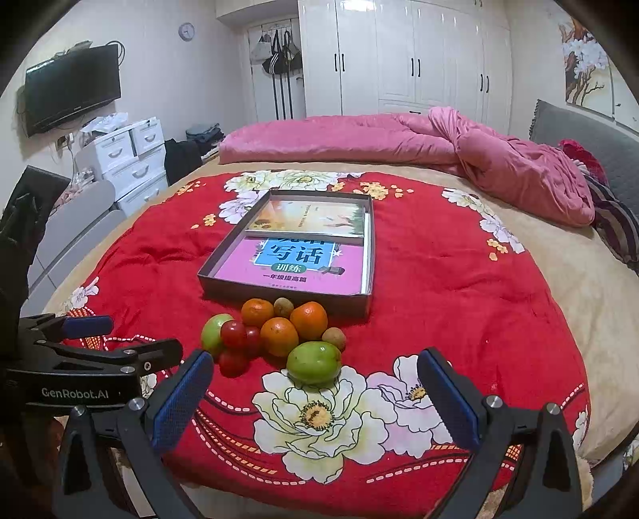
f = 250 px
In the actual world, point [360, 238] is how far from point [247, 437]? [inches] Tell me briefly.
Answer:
From point [360, 238] to point [247, 437] it is 12.9in.
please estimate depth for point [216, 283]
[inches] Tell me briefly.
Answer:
The z-distance from the camera to point [216, 283] is 11.8in.
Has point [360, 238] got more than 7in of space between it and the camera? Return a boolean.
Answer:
true
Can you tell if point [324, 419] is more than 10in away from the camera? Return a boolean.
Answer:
false
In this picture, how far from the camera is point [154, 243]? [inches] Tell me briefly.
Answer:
The image puts point [154, 243] at a depth of 16.7in.
